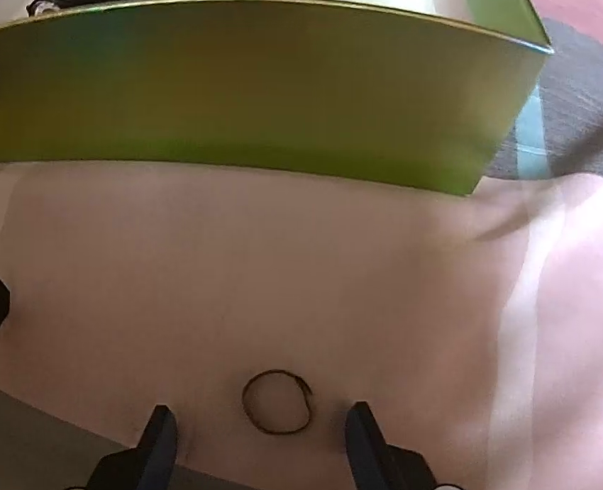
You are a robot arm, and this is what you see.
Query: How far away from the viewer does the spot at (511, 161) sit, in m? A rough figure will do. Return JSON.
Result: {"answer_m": 0.17}
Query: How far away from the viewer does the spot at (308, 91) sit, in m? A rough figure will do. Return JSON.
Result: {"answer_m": 0.12}
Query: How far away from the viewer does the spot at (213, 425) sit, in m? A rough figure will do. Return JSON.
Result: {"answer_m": 0.12}
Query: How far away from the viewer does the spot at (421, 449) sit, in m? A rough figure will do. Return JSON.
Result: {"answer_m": 0.12}
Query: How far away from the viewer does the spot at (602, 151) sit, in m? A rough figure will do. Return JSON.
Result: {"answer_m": 0.17}
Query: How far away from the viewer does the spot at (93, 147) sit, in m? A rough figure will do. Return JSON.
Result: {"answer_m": 0.15}
